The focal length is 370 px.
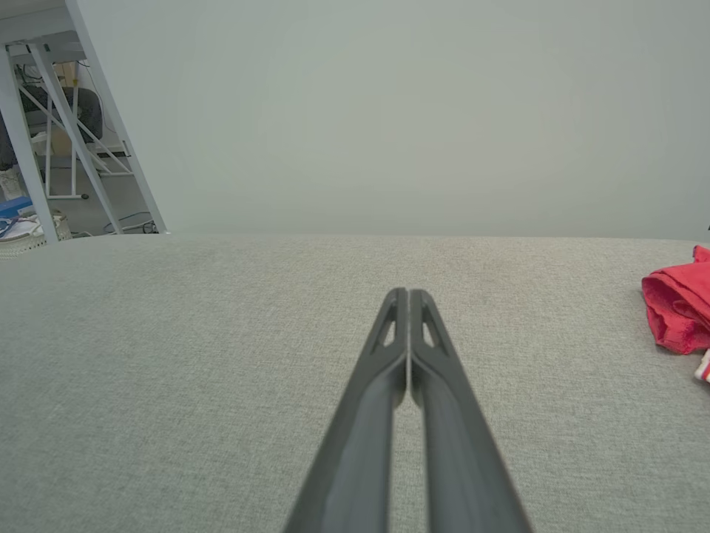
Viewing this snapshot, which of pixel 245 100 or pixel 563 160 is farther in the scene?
pixel 245 100

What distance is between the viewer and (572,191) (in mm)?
597

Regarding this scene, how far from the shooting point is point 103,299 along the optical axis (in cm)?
41.6

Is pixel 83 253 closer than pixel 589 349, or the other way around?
pixel 589 349

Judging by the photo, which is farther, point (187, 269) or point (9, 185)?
point (9, 185)

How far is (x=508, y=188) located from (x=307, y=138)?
38.1 cm

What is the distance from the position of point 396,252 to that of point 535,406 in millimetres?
247

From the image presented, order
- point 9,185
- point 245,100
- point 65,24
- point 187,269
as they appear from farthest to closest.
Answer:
point 9,185
point 65,24
point 245,100
point 187,269

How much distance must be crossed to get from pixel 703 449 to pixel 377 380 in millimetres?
242

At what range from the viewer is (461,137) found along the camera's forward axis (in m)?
0.606

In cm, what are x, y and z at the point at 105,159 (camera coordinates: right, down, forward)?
(-184.6, -79.4, 286.3)

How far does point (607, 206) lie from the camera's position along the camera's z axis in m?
0.593

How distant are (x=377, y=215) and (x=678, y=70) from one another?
533 millimetres

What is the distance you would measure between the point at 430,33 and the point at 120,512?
0.644m

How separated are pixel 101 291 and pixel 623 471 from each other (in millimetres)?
504

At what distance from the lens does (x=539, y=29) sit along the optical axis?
1.626 ft

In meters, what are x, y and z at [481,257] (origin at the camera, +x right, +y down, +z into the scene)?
(0.144, -0.009, 0.403)

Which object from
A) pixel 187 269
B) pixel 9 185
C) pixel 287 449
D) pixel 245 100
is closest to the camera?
pixel 287 449

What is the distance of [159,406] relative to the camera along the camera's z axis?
275mm

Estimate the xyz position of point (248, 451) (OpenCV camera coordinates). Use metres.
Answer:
(-0.066, 0.115, 0.234)

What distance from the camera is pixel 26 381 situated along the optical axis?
1.051 ft

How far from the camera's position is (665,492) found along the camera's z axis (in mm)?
172

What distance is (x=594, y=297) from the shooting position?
0.311 m
